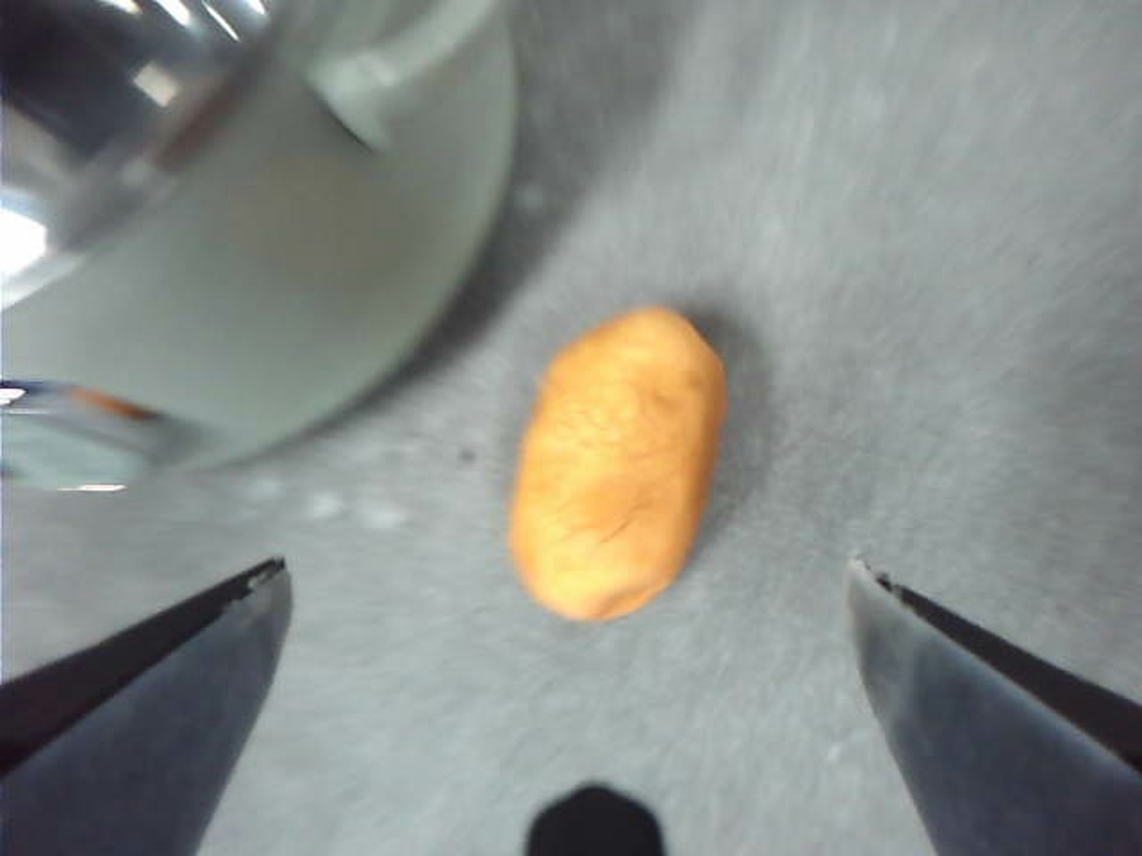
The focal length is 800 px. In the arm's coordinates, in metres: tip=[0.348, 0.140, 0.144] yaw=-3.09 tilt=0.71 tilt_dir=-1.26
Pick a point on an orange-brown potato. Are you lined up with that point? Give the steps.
Orange-brown potato: pixel (620, 441)
Going straight down, the gripper lands at: (668, 628)
Error right in the picture ≈ -0.005 m
Error up in the picture ≈ 0.045 m
Picture right, in the arm's axes = (cos(yaw), sin(yaw)) = (cos(-3.09), sin(-3.09)) = (-0.999, -0.052)
Picture up, in the arm's axes = (-sin(yaw), cos(yaw)) = (0.052, -0.999)
Move = error right · picture right + error up · picture up = -0.005 · (-0.999, -0.052) + 0.045 · (0.052, -0.999) = (0.007, -0.045) m
New position = tip + move = (0.348, 0.140) + (0.007, -0.045) = (0.355, 0.095) m
Distance to move = √(0.007² + (-0.045)²) = 0.046 m
Lined up (within 0.02 m)? 0.046 ≥ 0.02, so no
